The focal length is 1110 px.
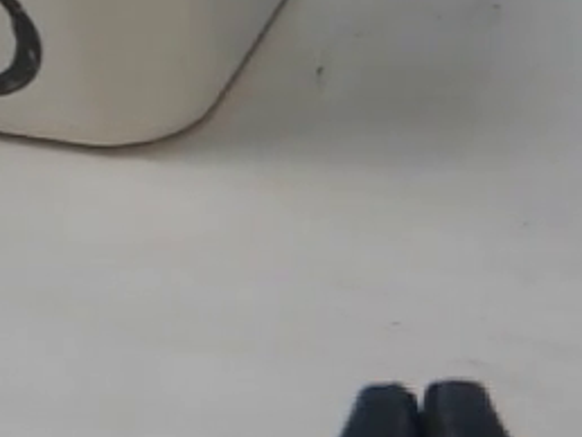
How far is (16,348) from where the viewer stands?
1.281 ft

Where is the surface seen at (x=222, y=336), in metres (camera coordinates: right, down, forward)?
(-0.023, 0.041, 0.391)

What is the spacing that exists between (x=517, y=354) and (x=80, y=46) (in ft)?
0.683

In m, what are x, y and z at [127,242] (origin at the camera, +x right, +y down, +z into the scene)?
(-0.062, 0.009, 0.435)

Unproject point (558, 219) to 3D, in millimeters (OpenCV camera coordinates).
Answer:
(108, 1, 440)

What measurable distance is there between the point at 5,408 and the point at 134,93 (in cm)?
14.9

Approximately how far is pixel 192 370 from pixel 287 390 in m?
0.033

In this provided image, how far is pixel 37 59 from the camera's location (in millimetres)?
454

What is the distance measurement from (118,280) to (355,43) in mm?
205

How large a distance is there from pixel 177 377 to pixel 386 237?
103 mm

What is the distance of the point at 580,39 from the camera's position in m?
0.563

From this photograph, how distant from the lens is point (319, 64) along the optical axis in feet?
1.792

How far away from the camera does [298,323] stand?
0.395 metres

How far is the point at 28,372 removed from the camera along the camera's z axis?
1.248 feet

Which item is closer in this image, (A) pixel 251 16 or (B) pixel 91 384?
(B) pixel 91 384

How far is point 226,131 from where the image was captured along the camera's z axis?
496mm

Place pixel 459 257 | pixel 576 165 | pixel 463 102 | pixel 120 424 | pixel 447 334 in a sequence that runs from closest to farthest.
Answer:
pixel 120 424 < pixel 447 334 < pixel 459 257 < pixel 576 165 < pixel 463 102

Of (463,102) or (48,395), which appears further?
(463,102)

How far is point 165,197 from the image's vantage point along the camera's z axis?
0.457 meters

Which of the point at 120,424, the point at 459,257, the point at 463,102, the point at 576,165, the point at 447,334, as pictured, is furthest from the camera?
the point at 463,102

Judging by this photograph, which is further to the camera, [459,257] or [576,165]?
[576,165]

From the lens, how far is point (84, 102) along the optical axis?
465 millimetres

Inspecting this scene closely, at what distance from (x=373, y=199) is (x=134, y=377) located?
0.421 ft
